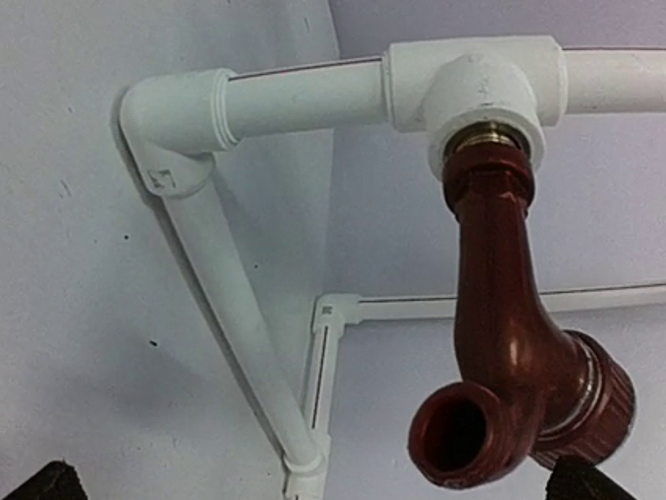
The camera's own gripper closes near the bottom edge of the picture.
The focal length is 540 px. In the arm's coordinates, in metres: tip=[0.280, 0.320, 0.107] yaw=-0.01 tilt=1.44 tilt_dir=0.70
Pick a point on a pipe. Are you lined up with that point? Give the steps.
Pipe: pixel (196, 213)
Going straight down, the gripper lands at: (328, 491)
Offset right in the picture ≈ 0.114 m (measured in the arm's xy plane; from this camera angle, the point appears left of the landing spot)
Offset up in the picture ≈ 0.088 m
Picture right, in the arm's axes = (cos(yaw), sin(yaw)) = (cos(-0.01), sin(-0.01)) = (1.000, -0.010)
Picture up, in the arm's axes = (-sin(yaw), cos(yaw)) = (0.010, 1.000)
Move = offset right · picture right + offset up · picture up = 0.114 · (1.000, -0.010) + 0.088 · (0.010, 1.000) = (0.115, 0.087) m
Goal = tip + move = (0.280, 0.320) + (0.115, 0.087) = (0.395, 0.407) m
Length of the move = √(0.115² + 0.087²) = 0.144 m
Lined up (within 0.02 m)? 0.144 ≥ 0.02, so no
